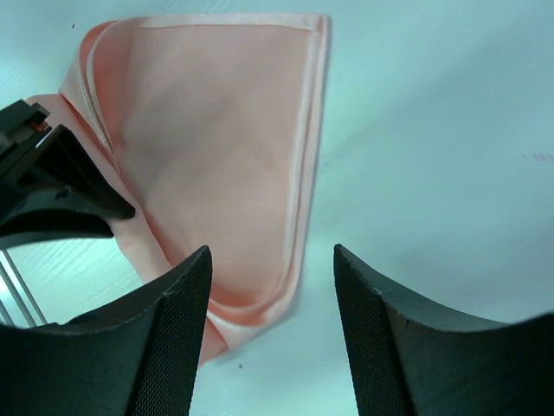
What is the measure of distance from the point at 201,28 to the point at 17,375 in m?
0.244

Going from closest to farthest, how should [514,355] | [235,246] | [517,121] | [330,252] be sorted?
[514,355] < [517,121] < [330,252] < [235,246]

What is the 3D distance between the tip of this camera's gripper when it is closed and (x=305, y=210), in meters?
0.088

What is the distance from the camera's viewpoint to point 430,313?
8.0 cm

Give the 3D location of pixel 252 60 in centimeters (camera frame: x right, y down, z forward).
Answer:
(-1.6, -10.0, 22.7)

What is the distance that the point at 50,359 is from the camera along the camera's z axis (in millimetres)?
46

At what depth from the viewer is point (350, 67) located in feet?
0.682

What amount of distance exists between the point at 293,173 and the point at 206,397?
0.204 metres

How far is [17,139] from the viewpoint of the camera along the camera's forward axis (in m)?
0.178

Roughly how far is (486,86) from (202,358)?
271 mm

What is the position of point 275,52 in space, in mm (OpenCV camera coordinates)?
(0, -102, 221)

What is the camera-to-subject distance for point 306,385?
25.2 cm

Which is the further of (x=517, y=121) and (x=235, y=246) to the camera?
(x=235, y=246)

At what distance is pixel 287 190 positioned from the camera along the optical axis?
23.3 cm

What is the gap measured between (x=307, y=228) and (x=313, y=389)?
12.3 centimetres

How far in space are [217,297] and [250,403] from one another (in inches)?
3.62

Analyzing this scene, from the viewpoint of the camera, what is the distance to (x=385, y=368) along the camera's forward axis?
0.081 m

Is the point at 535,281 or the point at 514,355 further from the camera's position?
the point at 535,281

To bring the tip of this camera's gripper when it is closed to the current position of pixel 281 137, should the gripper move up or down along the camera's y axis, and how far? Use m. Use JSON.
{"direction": "up", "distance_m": 0.069}

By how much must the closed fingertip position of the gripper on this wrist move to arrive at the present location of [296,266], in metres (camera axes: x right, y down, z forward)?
(0.017, 0.020, 0.091)

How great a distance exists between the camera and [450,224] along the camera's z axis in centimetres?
20.3

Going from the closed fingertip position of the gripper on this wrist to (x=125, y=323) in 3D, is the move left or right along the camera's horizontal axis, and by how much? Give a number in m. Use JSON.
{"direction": "left", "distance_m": 0.031}

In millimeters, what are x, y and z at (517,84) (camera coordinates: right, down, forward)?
(132, -68, 182)

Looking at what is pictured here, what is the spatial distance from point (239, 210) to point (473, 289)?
0.161 metres

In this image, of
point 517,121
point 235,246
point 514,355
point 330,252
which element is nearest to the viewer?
point 514,355

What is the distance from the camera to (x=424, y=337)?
6.0 centimetres

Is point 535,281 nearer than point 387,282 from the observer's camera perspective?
No
